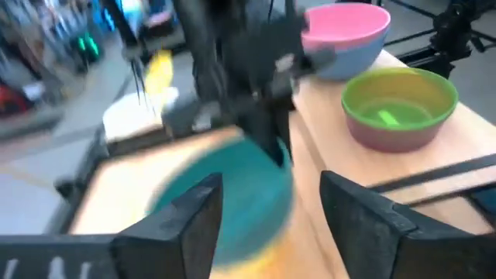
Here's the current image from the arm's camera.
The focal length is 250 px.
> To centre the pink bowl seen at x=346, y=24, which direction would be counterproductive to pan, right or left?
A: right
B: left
B: left
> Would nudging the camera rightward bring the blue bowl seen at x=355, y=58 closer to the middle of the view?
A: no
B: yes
B: yes
